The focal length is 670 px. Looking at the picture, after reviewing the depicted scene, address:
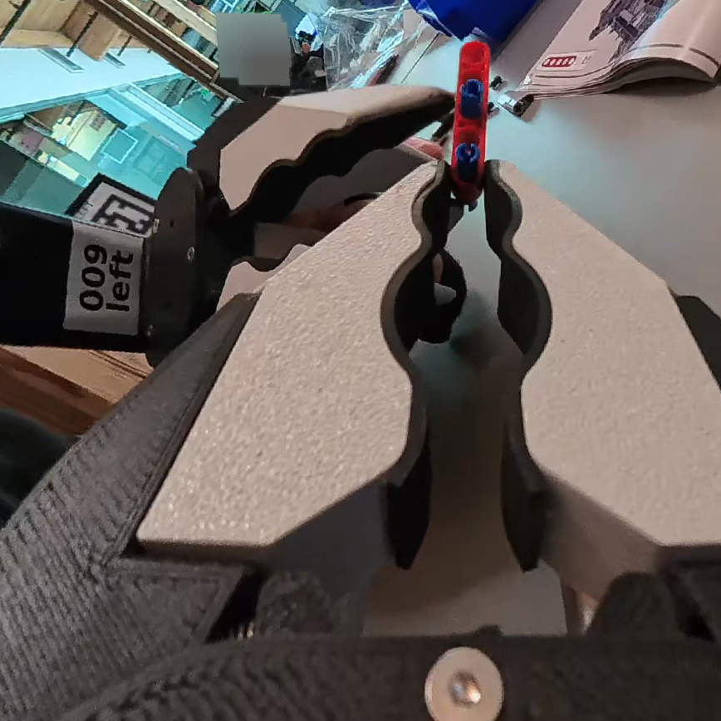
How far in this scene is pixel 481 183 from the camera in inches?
5.13

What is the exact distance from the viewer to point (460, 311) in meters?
0.303

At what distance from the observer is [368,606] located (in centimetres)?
25.0

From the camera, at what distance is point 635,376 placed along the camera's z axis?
0.079 m

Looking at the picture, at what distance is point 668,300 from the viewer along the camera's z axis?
88mm

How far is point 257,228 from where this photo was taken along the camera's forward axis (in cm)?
23.4

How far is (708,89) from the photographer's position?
213mm

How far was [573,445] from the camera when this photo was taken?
73 mm

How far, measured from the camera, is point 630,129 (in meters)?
0.250
